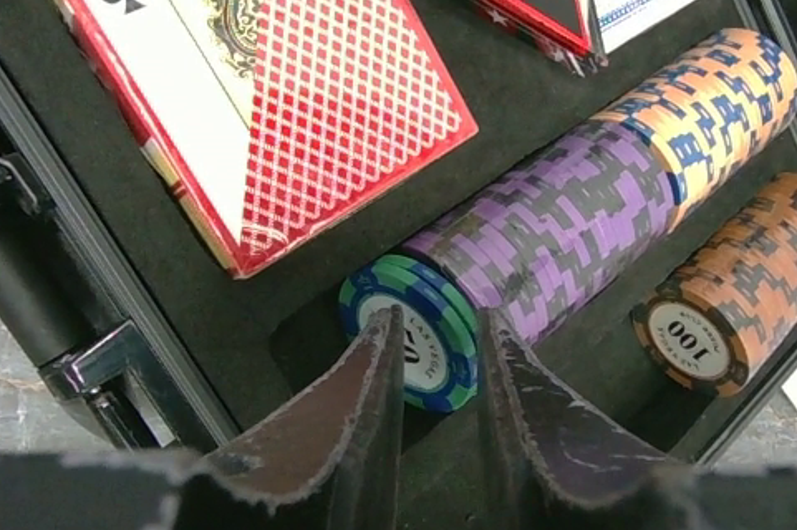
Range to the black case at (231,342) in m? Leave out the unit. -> 0.145
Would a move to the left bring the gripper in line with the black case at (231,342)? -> Yes.
